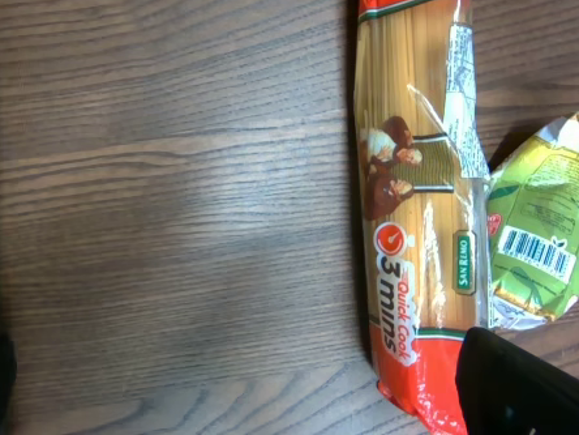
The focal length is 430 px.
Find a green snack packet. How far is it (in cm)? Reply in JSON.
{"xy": [567, 186], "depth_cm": 23.8}
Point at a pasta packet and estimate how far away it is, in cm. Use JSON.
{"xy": [423, 162], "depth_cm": 22.3}
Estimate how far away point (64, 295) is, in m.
0.264
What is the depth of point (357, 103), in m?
0.257
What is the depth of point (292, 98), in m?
0.269
